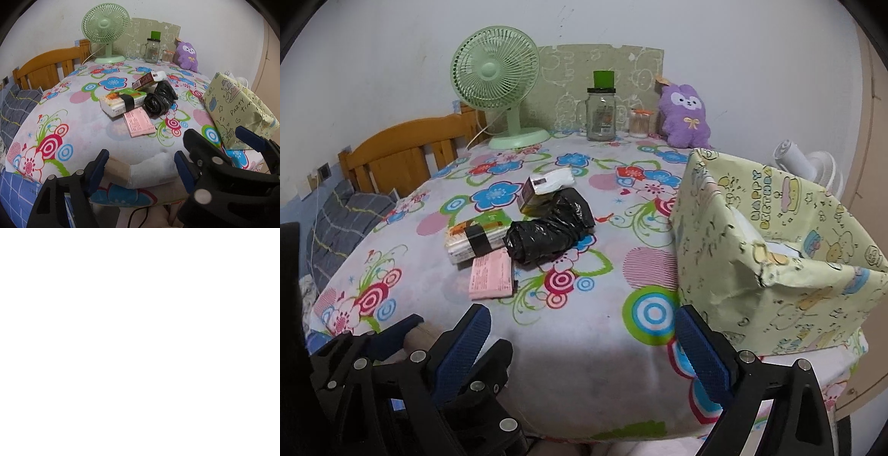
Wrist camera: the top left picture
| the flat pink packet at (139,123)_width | 3.9 centimetres |
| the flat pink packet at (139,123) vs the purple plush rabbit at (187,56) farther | the purple plush rabbit |
